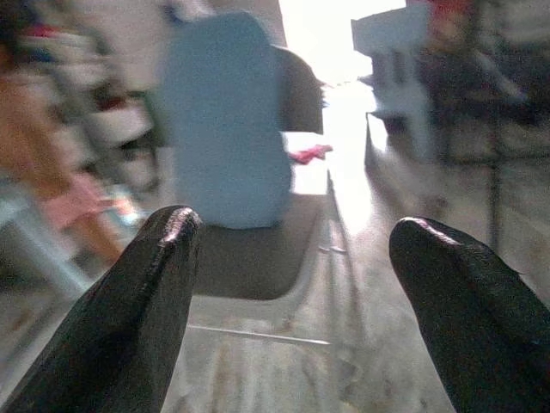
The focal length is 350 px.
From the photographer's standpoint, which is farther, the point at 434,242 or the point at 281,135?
the point at 281,135

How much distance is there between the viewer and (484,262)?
70mm

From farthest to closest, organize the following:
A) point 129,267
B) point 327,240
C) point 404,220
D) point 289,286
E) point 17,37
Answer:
1. point 17,37
2. point 327,240
3. point 289,286
4. point 404,220
5. point 129,267

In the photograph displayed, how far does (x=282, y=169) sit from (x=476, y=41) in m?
0.634

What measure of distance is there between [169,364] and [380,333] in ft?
2.944

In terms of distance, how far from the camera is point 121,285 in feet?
0.213

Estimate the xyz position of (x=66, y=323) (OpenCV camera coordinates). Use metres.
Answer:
(-0.037, 0.020, 0.061)

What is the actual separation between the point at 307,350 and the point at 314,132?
0.549 metres

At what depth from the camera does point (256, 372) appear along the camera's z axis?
872 mm

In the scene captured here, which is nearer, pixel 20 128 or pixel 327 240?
pixel 327 240

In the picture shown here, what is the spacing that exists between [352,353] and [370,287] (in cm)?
20.7

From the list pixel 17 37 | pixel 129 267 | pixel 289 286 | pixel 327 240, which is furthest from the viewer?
pixel 17 37

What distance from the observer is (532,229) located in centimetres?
103.6

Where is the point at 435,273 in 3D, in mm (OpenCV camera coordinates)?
(36, 15, 81)

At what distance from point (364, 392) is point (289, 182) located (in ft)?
1.639

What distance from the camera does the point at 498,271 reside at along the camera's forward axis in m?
0.068

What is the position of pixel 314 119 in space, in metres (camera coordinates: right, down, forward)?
(0.070, -0.165, 0.667)

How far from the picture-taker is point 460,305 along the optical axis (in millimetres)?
71

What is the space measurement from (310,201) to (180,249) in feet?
2.289

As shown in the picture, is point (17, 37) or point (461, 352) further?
point (17, 37)

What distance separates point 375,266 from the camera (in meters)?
1.063

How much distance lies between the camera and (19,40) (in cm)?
86.9

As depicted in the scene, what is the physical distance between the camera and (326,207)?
0.693 metres
